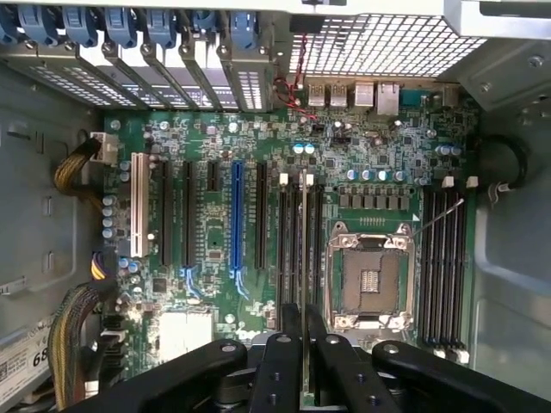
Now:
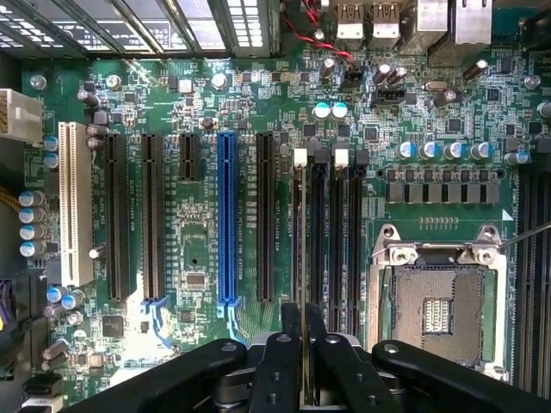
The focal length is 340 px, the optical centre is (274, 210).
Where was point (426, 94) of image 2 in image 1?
[365, 139]
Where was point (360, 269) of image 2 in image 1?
[321, 250]
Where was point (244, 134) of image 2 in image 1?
[248, 162]
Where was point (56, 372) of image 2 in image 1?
[121, 315]
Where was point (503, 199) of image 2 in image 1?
[413, 207]
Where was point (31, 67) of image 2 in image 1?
[110, 115]
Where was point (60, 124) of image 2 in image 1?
[133, 154]
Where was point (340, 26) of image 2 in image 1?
[310, 97]
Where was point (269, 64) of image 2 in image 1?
[266, 117]
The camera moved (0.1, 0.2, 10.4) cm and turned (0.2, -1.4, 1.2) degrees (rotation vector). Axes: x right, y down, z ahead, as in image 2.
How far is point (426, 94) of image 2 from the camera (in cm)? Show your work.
Same point in image 1: (365, 139)
Lens distortion: small
Corrected for the turn = (365, 139) rotated by (-0.2, 1.4, -1.2) degrees = (372, 138)
Shift in x = 372 - 426 = -54 px
Pixels from centre = 372 - 274 = 98 px
Depth = (focal length · move right - pixels from centre · move ahead) / shift = (340 · 0.1 - 98 · 10.4) / (-54) = (34 - 1019.2) / (-54) = -985.2 / (-54) = 18.2 cm
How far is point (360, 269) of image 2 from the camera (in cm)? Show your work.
Same point in image 1: (321, 250)
Lens distortion: small
Corrected for the turn = (321, 250) rotated by (-0.2, 1.4, -1.2) degrees = (330, 250)
Shift in x = 330 - 360 = -30 px
Pixels from centre = 330 - 274 = 56 px
Depth = (focal length · move right - pixels from centre · move ahead) / shift = (340 · 0.1 - 56 · 10.4) / (-30) = (34 - 582.4) / (-30) = -548.4 / (-30) = 18.3 cm
